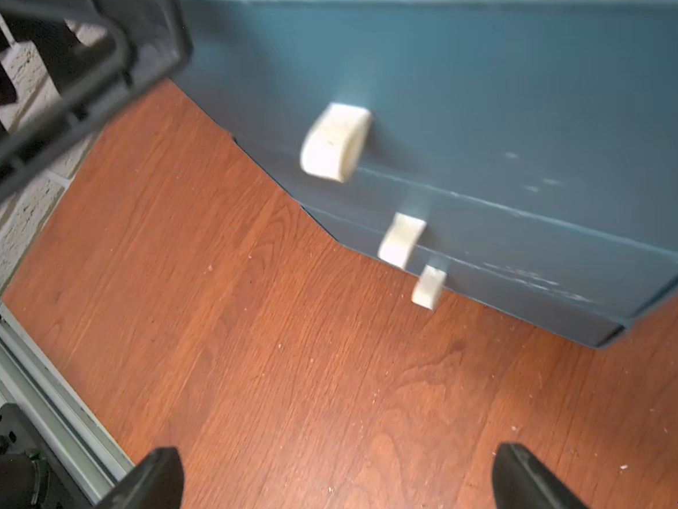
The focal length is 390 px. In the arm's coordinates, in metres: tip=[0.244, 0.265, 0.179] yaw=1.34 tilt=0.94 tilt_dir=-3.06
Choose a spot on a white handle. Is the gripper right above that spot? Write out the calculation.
White handle: at (335, 143)
Spot straight below the gripper: (450, 450)
Gap right in the picture ≈ 0.010 m, after correcting for the viewing angle (in raw pixels, the point is left of the landing spot)
Gap up in the picture ≈ 0.066 m
Picture right, in the arm's axes = (cos(yaw), sin(yaw)) = (cos(1.34), sin(1.34)) = (0.229, 0.973)
Picture up, in the arm's axes = (-sin(yaw), cos(yaw)) = (-0.973, 0.229)
Move = gap right · picture right + gap up · picture up = 0.010 · (0.229, 0.973) + 0.066 · (-0.973, 0.229) = (-0.062, 0.025) m
Target = tip + move = (0.244, 0.265) + (-0.062, 0.025) = (0.182, 0.290) m
Distance to move = √((-0.062)² + 0.025²) = 0.067 m
Lined up (within 0.02 m)? 0.067 ≥ 0.02, so no
